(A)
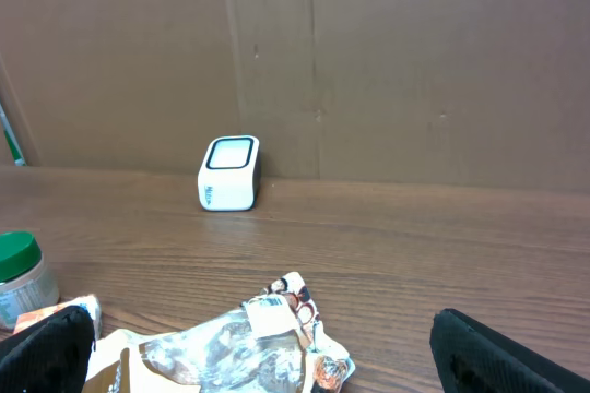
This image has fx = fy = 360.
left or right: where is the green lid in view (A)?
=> Left.
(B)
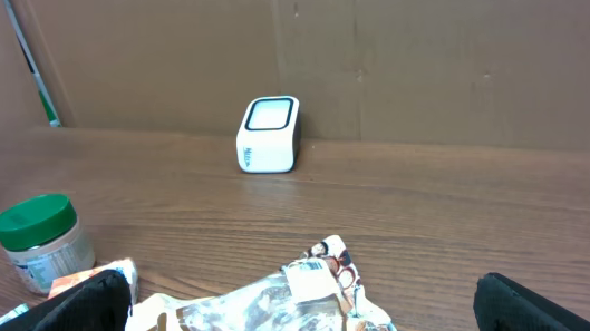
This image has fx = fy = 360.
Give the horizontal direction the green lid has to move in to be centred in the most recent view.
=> Right.
